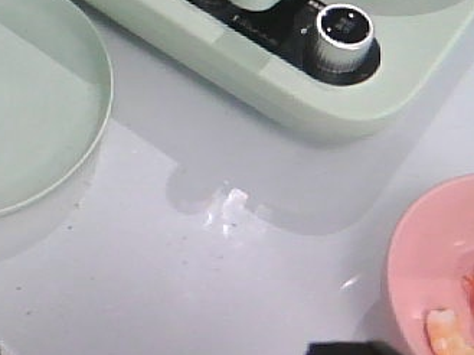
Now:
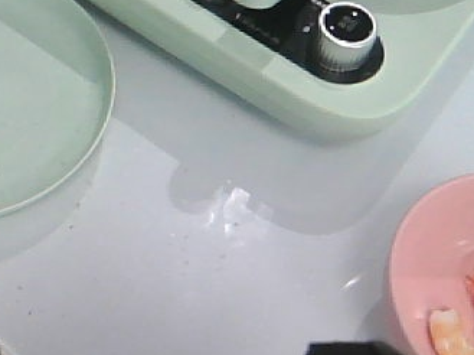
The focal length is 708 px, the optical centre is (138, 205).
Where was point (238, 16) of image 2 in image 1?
[235, 18]
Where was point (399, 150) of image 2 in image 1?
[397, 151]
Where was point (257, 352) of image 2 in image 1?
[255, 353]
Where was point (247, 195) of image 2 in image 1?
[245, 196]
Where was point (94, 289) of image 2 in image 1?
[92, 290]
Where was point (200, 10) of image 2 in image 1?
[198, 12]
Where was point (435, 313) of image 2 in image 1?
[433, 314]
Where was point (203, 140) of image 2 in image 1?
[201, 141]
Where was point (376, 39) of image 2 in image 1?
[373, 41]
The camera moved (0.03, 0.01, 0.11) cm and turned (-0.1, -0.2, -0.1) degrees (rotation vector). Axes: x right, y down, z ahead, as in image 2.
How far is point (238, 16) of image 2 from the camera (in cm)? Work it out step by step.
Match in image 1: (235, 18)
Lens distortion: small
Without the rotation = (235, 18) rotated by (0.1, 0.2, 0.1) degrees = (238, 17)
Shift in y = 17 - 16 = 1 px, too small to triangulate
Estimated depth ≈ 40.2 cm
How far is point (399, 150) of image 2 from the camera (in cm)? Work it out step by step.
Match in image 1: (397, 151)
Lens distortion: small
Without the rotation = (397, 151) rotated by (0.1, 0.2, 0.1) degrees = (400, 150)
Shift in x = 400 - 399 = 1 px, too small to triangulate
Estimated depth ≈ 43.8 cm
